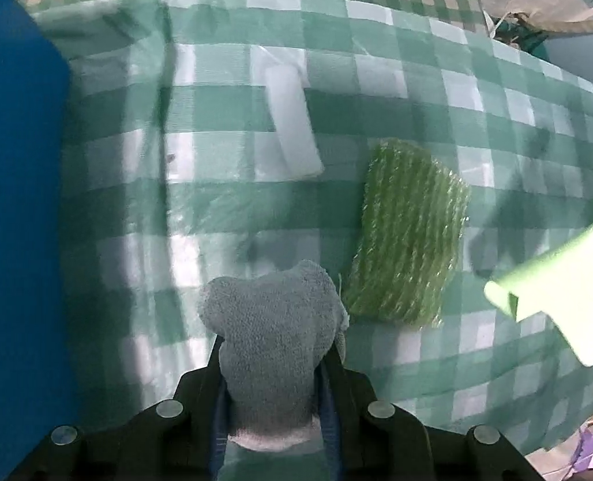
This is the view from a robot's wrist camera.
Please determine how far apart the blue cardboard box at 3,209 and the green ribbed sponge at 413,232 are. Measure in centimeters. around 21.3 cm
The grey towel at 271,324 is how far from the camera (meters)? around 0.089 m
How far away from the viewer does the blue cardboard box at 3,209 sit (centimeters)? around 10.8 cm
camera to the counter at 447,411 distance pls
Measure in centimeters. around 22.9 cm
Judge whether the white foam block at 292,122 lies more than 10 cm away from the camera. yes
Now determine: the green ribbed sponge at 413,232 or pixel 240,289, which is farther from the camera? the green ribbed sponge at 413,232
